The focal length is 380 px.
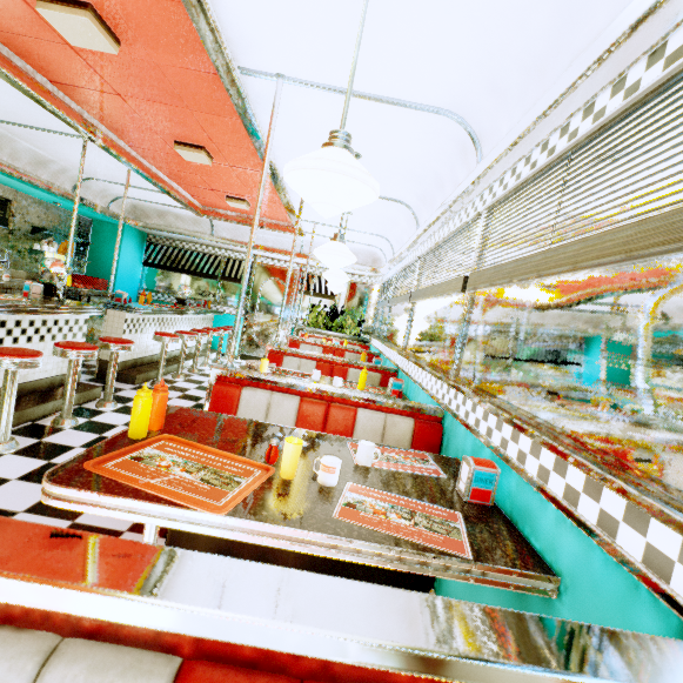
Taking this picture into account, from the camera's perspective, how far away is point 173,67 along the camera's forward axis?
2.86m

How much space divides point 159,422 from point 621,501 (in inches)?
69.8

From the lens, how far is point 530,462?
1504mm

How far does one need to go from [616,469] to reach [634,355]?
344 mm

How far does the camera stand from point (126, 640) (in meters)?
0.64

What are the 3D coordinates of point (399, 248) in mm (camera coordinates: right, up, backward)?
(926, 1500, -6046)

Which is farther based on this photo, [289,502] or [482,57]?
[482,57]

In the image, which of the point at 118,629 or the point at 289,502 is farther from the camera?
the point at 289,502

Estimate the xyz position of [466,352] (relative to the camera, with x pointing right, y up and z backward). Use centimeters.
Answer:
(85, -7, -256)

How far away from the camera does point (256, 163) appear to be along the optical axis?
4595 mm

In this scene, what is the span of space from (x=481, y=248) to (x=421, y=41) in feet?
4.09

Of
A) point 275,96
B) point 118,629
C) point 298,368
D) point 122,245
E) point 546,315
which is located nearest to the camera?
point 118,629

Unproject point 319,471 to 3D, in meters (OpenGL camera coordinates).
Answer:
(-0.09, -0.54, -1.56)

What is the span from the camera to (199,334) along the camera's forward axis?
23.0 ft

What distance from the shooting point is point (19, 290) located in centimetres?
581

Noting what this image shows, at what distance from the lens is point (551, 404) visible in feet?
4.94

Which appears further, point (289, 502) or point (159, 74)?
point (159, 74)

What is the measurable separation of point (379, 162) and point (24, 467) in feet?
12.9

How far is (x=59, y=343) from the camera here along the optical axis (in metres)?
3.60

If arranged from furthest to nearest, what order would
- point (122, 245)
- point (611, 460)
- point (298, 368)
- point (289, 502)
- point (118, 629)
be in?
point (122, 245) → point (298, 368) → point (289, 502) → point (611, 460) → point (118, 629)

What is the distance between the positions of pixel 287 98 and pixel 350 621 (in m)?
3.15

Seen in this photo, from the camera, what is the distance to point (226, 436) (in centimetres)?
186

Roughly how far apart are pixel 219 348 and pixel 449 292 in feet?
21.9
